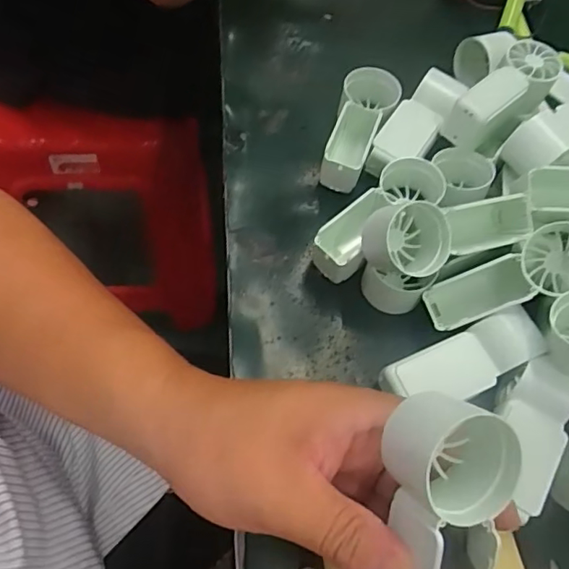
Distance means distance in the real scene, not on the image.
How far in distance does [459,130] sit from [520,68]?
0.065m

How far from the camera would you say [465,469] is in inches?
8.63

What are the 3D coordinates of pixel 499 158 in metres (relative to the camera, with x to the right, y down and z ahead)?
(0.143, -0.083, 0.376)

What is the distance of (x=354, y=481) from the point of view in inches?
9.24

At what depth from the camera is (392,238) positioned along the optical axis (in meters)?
0.324

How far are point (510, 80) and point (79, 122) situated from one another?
1.726ft

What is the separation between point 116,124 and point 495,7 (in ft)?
1.490

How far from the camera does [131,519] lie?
0.394 metres

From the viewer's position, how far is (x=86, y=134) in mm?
702

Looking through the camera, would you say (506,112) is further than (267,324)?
Yes

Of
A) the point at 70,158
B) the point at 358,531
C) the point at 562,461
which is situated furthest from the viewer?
the point at 70,158

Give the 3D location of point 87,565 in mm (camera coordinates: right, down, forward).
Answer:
(-112, 159, 315)

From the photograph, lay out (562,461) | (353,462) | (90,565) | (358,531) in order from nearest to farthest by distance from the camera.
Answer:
(358,531) → (353,462) → (562,461) → (90,565)

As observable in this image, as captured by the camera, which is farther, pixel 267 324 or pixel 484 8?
pixel 484 8

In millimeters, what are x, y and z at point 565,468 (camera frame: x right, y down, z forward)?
(141, 92, 286)

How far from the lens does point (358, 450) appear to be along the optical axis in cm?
22.5

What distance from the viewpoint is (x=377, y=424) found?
0.222 meters

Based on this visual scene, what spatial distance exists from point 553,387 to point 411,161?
158 millimetres

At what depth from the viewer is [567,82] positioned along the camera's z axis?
1.388 ft

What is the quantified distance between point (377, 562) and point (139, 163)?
0.645m

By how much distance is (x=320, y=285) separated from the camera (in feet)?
1.164

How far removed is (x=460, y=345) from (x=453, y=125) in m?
0.148

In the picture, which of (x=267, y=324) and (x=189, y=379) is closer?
(x=189, y=379)
